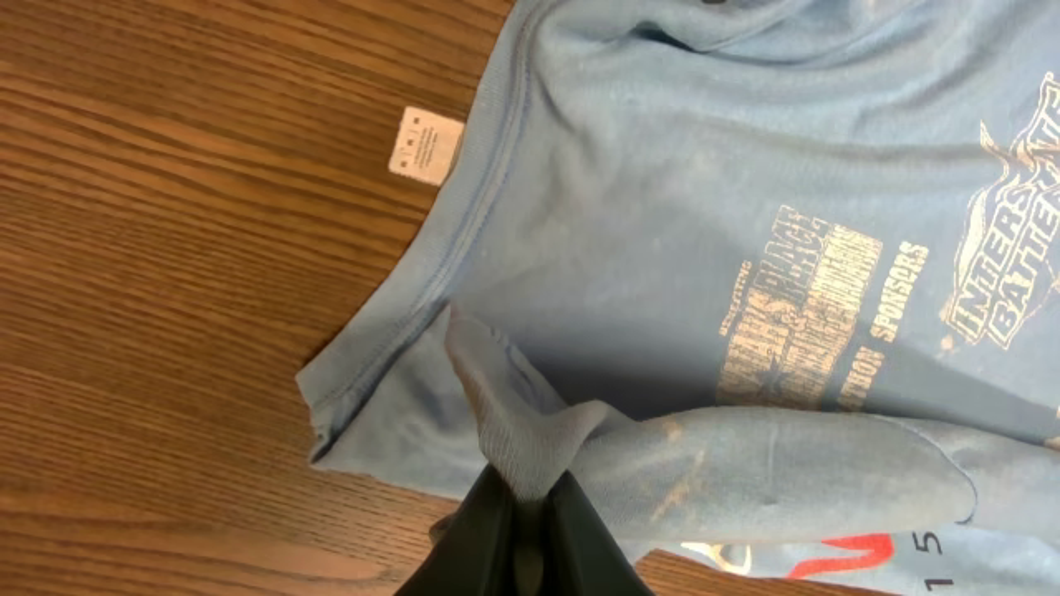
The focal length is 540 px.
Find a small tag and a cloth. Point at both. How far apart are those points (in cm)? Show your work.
Small tag: at (428, 133), depth ≈ 21.2 cm
Cloth: at (741, 224), depth ≈ 22.4 cm
Gap in the image plane ≈ 13.3 cm
Depth gap = 22.4 - 21.2 = 1.2 cm
Straight-line distance = sqrt(gap in the image plane^2 + depth gap^2) = sqrt(13.3^2 + 1.2^2) = 13.4 cm
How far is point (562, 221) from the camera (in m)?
0.22
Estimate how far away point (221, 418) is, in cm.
22.4
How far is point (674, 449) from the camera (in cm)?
20.6
